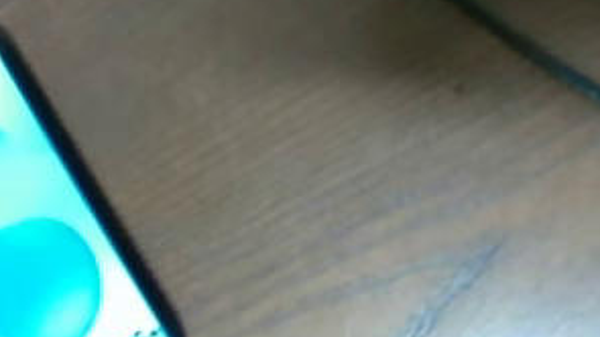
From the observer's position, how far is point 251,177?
0.850 ft

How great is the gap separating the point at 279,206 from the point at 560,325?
0.365 feet

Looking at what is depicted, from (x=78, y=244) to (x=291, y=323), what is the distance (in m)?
0.090

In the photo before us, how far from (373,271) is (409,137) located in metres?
0.051

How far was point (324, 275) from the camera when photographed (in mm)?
249

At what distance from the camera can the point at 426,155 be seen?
238mm

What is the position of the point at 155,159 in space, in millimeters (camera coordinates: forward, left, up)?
(272, 56, 4)

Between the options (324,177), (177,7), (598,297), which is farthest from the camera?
(177,7)

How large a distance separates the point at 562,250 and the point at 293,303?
101mm

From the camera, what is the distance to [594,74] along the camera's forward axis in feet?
0.723

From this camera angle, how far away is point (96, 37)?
281mm

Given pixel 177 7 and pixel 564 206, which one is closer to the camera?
pixel 564 206

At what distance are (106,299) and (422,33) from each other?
0.158m

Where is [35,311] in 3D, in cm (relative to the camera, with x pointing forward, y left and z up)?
(27.3, 10.2, -5.6)

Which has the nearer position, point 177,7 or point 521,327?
point 521,327

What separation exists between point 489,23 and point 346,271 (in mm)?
105

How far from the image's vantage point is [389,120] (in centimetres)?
24.3

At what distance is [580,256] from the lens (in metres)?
0.221

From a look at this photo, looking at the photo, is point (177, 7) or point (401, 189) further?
point (177, 7)

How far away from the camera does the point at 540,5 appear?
227 millimetres

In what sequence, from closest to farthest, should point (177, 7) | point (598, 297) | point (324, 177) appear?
1. point (598, 297)
2. point (324, 177)
3. point (177, 7)

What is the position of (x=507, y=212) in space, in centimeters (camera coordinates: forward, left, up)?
(22.9, -7.4, -1.6)

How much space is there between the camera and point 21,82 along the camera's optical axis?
291 mm
